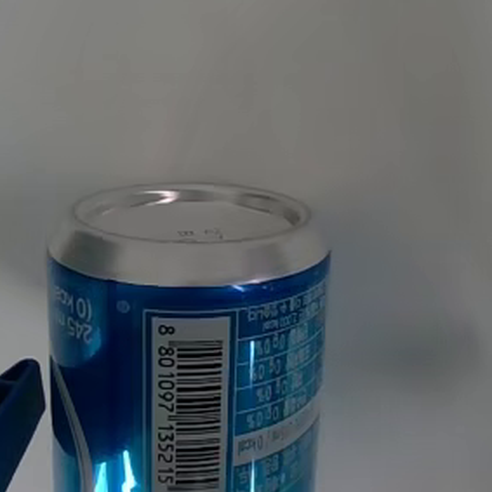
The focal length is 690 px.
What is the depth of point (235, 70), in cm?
14.9
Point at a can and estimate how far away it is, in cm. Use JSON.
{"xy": [188, 365], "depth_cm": 10.8}
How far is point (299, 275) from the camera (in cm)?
11.6
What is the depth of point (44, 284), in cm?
16.5
